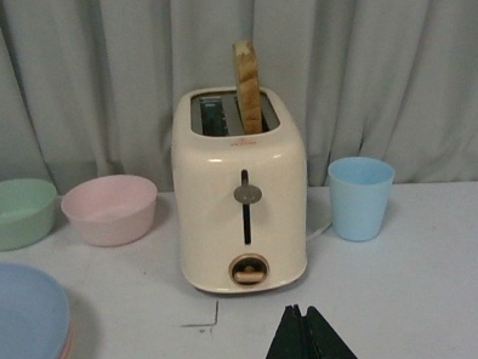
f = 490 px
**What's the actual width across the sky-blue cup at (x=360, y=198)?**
About 6.3 cm across.

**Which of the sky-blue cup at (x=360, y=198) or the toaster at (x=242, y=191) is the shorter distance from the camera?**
Should be the toaster.

